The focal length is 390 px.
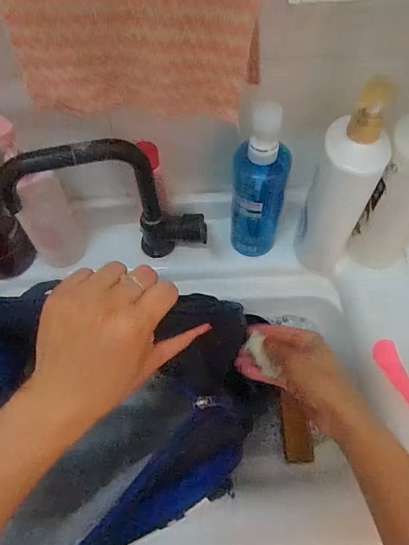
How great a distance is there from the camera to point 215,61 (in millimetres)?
350

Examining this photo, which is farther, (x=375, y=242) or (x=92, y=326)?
(x=375, y=242)

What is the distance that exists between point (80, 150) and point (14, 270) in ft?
0.86

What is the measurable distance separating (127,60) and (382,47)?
0.27 meters

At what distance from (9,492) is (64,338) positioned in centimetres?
9.4

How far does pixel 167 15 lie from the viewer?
314mm

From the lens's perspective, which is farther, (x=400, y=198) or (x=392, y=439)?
(x=400, y=198)

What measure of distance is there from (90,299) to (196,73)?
0.24 m

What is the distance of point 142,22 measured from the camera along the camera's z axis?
31.7cm

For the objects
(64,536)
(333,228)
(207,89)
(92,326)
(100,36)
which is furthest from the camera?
(333,228)

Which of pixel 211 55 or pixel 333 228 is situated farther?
pixel 333 228

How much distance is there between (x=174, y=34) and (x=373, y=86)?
231mm

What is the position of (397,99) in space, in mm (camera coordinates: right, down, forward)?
(208, -185, 430)

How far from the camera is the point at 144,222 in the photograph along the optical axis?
0.56m

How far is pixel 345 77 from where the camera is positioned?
443 millimetres

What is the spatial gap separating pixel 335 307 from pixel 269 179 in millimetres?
226

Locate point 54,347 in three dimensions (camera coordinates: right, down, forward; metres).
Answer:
(-0.098, 0.049, 0.253)

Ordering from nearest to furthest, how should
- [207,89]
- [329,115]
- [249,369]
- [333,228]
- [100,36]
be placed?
[100,36] < [207,89] < [249,369] < [329,115] < [333,228]

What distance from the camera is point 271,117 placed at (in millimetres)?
437

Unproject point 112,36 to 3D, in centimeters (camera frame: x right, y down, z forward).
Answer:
(-7.6, -19.5, 32.3)

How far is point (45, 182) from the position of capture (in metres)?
0.50

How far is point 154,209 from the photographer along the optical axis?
547 millimetres

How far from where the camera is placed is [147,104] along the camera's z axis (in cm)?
37.5
